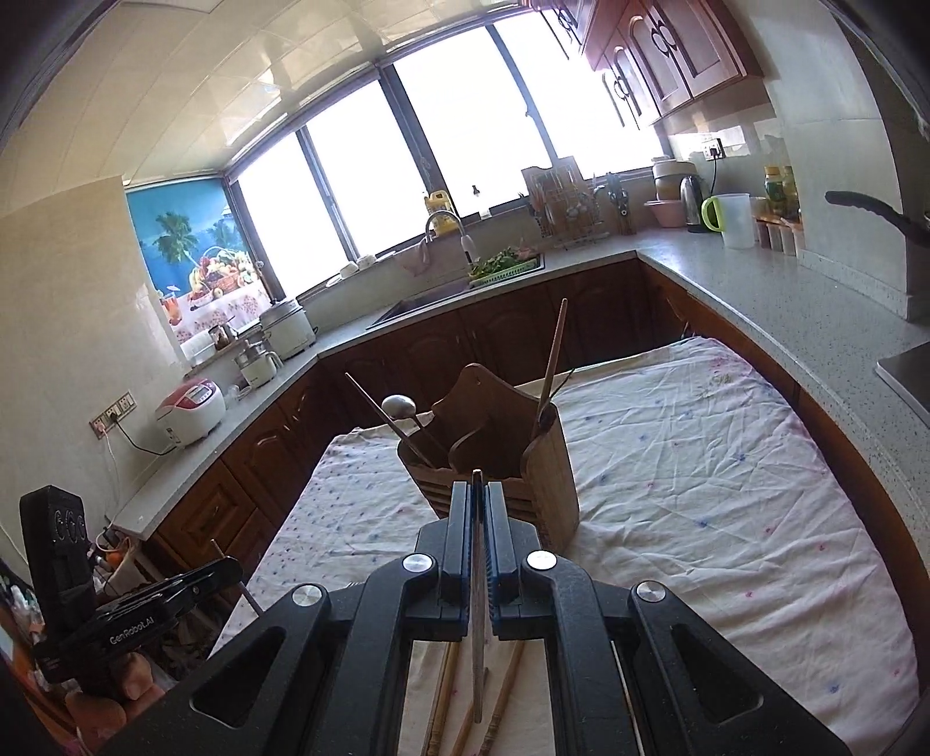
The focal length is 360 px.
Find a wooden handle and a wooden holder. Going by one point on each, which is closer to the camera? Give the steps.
Wooden handle: pixel (450, 660), depth ≈ 25.5 cm
Wooden holder: pixel (482, 421), depth ≈ 34.3 cm
Depths: 25.5 < 34.3
Answer: wooden handle
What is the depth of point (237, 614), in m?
0.367
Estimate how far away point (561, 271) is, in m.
1.182
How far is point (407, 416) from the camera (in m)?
0.365
